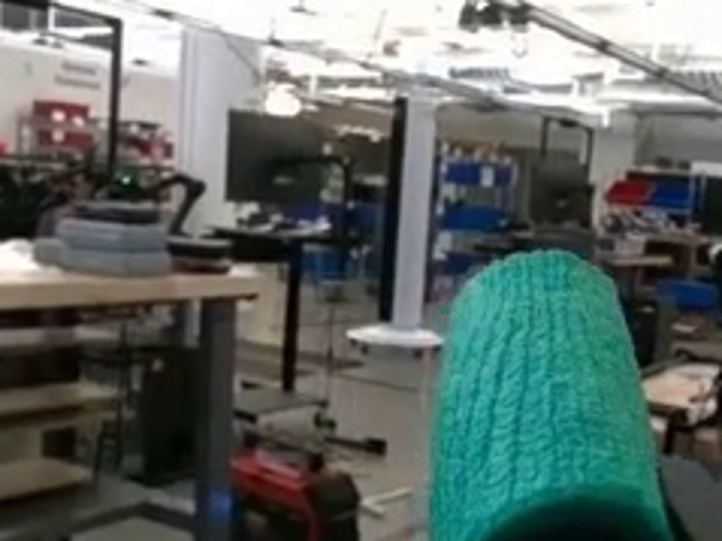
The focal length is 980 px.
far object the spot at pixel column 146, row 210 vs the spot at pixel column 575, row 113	spot at pixel column 575, row 113
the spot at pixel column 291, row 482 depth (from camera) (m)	2.85
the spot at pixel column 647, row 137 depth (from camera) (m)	5.44
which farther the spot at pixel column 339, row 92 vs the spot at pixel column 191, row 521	spot at pixel column 339, row 92
